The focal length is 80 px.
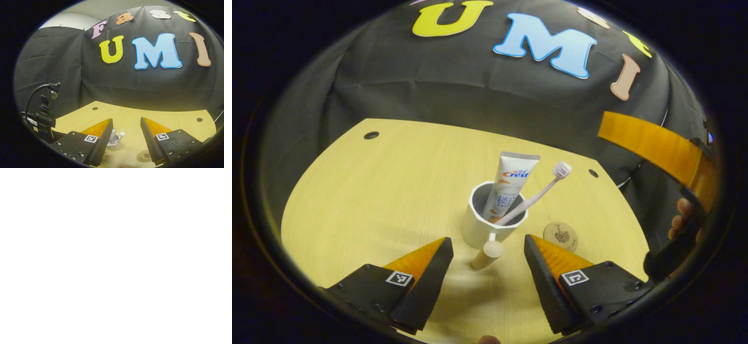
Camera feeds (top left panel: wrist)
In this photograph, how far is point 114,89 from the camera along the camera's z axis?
2.427ft

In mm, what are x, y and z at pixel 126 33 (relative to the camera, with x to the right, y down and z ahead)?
(103, -546, 552)

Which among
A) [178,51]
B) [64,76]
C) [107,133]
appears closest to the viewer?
[107,133]

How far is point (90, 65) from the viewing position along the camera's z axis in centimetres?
90.1

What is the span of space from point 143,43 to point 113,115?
65.4 centimetres

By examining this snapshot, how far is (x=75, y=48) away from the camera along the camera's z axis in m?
0.841

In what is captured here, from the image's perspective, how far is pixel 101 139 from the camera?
0.223 feet

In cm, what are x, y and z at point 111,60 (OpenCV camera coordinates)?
(-0.8, -26.5, 70.3)

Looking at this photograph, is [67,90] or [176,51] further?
[67,90]

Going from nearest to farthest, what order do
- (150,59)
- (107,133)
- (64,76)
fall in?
(107,133) → (150,59) → (64,76)

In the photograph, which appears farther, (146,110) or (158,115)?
(146,110)

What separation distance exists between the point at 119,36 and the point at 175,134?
2.704ft

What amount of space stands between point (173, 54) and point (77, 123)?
808 mm

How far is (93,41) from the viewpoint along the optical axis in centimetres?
83.0

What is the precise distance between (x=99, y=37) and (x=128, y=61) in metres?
0.567

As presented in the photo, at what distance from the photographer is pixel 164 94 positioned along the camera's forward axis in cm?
43.1

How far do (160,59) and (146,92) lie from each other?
0.995 ft

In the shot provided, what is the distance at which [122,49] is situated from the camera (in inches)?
24.22

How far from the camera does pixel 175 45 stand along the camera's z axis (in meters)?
0.296

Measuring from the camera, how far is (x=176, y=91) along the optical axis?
1.195ft

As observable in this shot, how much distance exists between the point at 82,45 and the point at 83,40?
0.101 metres

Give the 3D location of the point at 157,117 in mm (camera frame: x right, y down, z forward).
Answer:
(286, 251, 374)

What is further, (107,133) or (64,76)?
(64,76)
